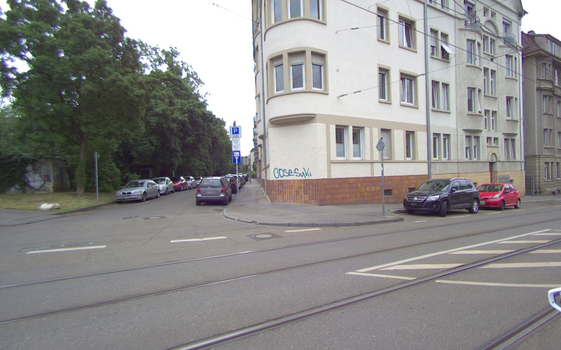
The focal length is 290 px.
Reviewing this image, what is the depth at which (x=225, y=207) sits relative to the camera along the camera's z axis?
14154mm

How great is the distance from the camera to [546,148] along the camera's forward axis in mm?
28925

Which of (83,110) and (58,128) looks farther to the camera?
(58,128)

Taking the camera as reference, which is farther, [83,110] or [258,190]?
[258,190]

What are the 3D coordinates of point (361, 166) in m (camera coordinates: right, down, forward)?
(4.37, -0.42, 15.49)

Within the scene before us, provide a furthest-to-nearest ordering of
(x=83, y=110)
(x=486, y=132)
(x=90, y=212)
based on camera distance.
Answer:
(x=486, y=132), (x=83, y=110), (x=90, y=212)

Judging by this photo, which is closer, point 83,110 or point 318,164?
point 318,164

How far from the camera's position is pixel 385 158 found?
1633cm

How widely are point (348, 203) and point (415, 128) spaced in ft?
24.2

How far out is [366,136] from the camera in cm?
1566

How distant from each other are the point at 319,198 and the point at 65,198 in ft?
48.5

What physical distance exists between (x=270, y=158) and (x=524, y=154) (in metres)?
28.5

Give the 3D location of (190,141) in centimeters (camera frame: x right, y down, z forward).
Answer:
(-1195, -426, 3855)

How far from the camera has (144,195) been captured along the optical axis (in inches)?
752

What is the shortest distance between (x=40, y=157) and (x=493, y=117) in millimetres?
33701

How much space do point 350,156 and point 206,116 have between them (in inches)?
1096

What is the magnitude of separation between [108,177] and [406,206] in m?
21.2

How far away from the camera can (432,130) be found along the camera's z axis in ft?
63.0

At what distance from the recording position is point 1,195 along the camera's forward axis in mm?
17308

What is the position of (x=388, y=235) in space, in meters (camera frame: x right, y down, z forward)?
(2.98, 1.61, 7.92)

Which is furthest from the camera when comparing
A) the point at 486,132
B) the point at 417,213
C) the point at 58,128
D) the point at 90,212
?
the point at 486,132

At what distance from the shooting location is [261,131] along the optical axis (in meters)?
20.0

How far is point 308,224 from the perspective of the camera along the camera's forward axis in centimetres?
958
